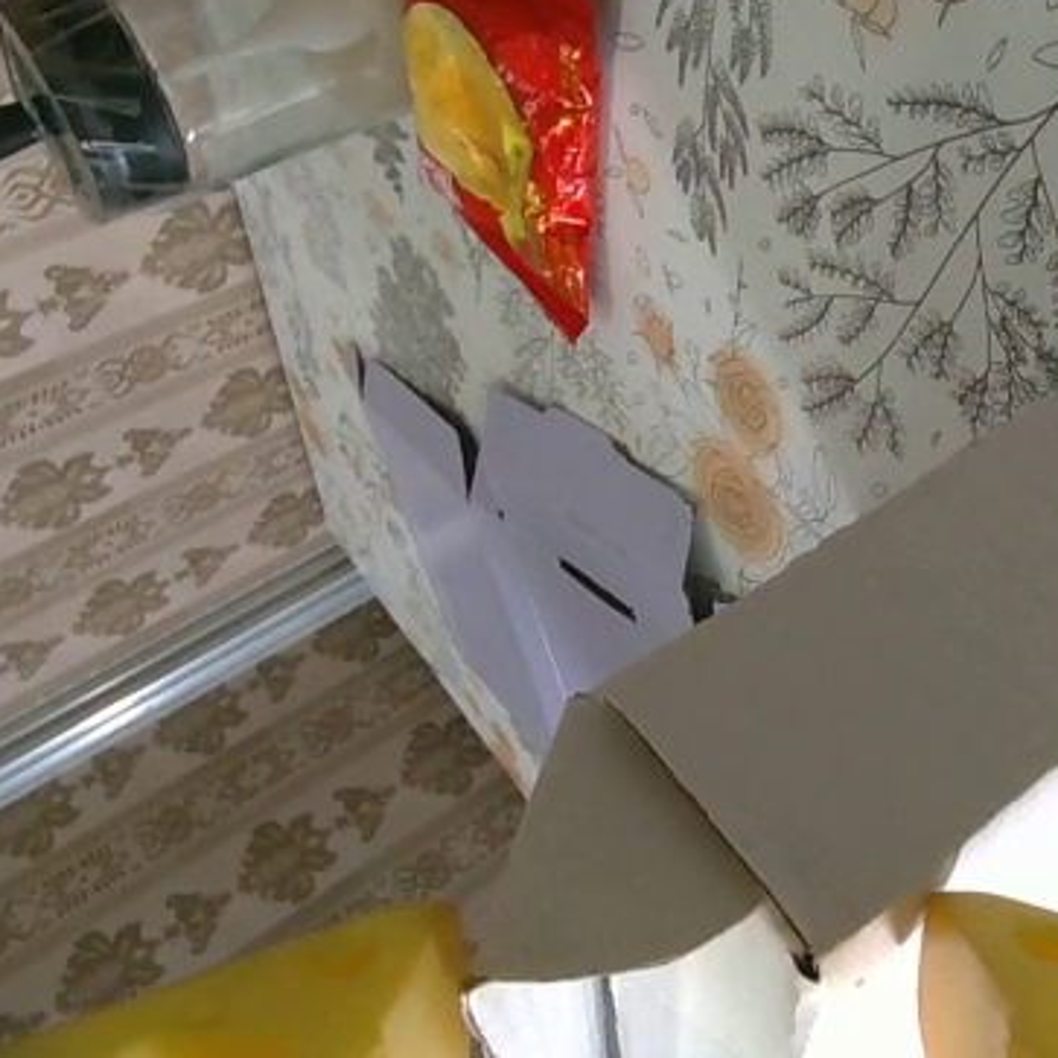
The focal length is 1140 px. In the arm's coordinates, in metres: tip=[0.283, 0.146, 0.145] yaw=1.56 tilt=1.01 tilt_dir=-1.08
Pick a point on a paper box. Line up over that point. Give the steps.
Paper box: at (1006, 683)
Where the gripper would land: (724, 933)
Gap right in the image ≈ 0.000 m
Gap up in the image ≈ 0.008 m
Image right, in the arm's axes = (cos(yaw), sin(yaw)) = (cos(1.56), sin(1.56)) = (0.011, 1.000)
Image up, in the arm's axes = (-sin(yaw), cos(yaw)) = (-1.000, 0.011)
Move = gap right × image right + gap up × image up = 0.000 × (0.011, 1.000) + 0.008 × (-1.000, 0.011) = (-0.008, 0.000) m
New position = tip + move = (0.283, 0.146) + (-0.008, 0.000) = (0.275, 0.146) m
Length of the move = √((-0.008)² + 0.000²) = 0.008 m
Lined up to begin with (within 0.02 m)? 0.008 < 0.02, so yes
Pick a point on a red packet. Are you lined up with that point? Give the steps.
Red packet: at (502, 53)
Where the gripper would land: (724, 933)
Gap right in the image ≈ -0.218 m
Gap up in the image ≈ -0.042 m (as if seen from straight overhead; perspective puts the point's pixel above the landing spot)
Image right, in the arm's axes = (cos(yaw), sin(yaw)) = (cos(1.56), sin(1.56)) = (0.011, 1.000)
Image up, in the arm's axes = (-sin(yaw), cos(yaw)) = (-1.000, 0.011)
Move = gap right × image right + gap up × image up = -0.218 × (0.011, 1.000) + (-0.042) × (-1.000, 0.011) = (0.040, -0.218) m
New position = tip + move = (0.283, 0.146) + (0.040, -0.218) = (0.323, -0.072) m
Length of the move = √(0.040² + (-0.218)²) = 0.222 m
Lined up (within 0.02 m)? 0.222 ≥ 0.02, so no
